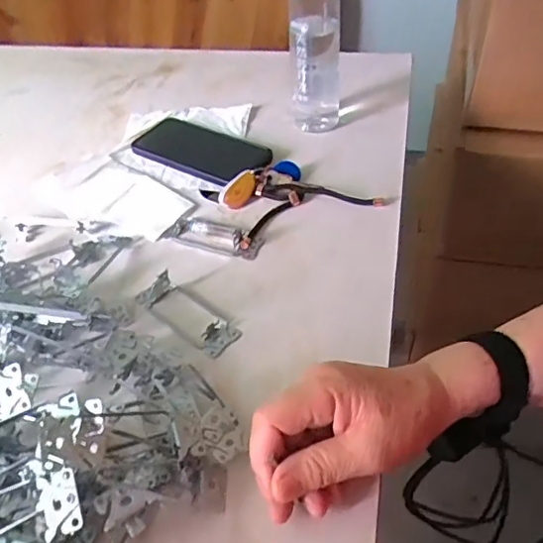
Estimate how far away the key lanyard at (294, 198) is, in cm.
58.7
